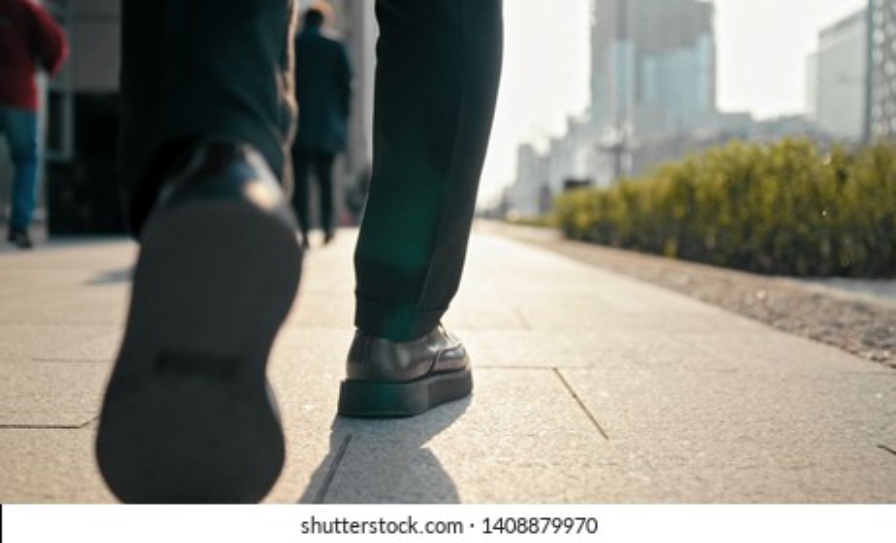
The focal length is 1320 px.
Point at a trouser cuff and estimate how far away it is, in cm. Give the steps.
Position in the image: (394, 320)
Edge pixels: (355, 315), (437, 324)
Apparent span = sqrt((437 - 355)^2 + (324 - 315)^2) = 82 px
Real span: about 15.0 cm
Distance = focal length * real span / apparent span = 1320 * 15.0 / 82 = 241.5 cm
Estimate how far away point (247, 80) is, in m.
2.112
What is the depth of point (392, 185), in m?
2.388
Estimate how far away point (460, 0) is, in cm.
233.2
